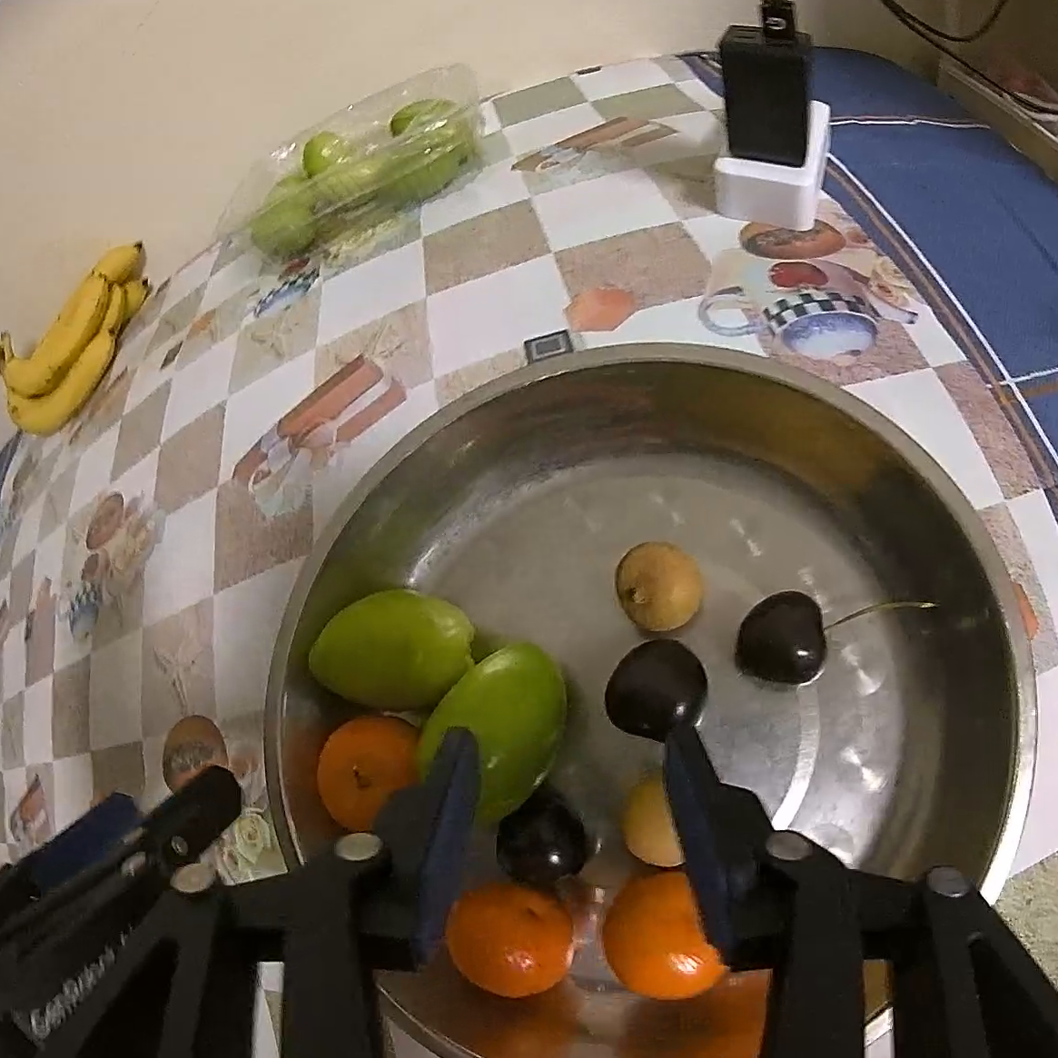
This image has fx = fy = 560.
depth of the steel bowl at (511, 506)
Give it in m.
Its depth is about 0.197 m.
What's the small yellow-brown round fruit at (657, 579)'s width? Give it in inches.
Best guess: 1.0 in.
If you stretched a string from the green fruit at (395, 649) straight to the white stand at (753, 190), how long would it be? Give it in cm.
Roughly 25.2 cm in a straight line.
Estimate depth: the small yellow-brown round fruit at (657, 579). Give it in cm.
The small yellow-brown round fruit at (657, 579) sits about 15.6 cm away.
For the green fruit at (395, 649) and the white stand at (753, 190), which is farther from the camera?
Farther: the white stand
